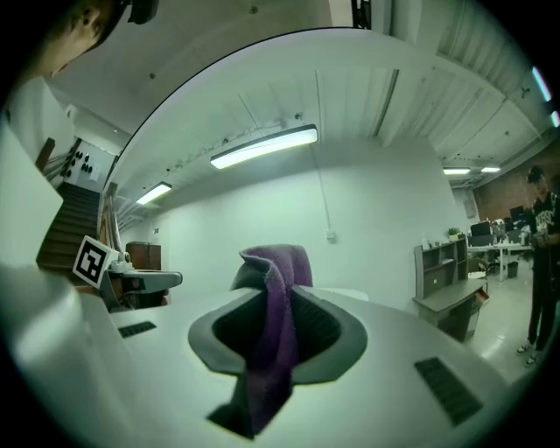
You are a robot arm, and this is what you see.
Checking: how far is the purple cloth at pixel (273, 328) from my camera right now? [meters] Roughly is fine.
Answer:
Close to 0.09 m.
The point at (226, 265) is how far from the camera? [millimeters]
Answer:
Roughly 1731 mm.
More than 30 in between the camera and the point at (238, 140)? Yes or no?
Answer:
yes
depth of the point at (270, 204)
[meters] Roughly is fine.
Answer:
Somewhere near 1.67 m.
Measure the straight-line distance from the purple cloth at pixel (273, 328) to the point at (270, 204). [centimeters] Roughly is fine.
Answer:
approx 162 cm
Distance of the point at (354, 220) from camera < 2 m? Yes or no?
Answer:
yes
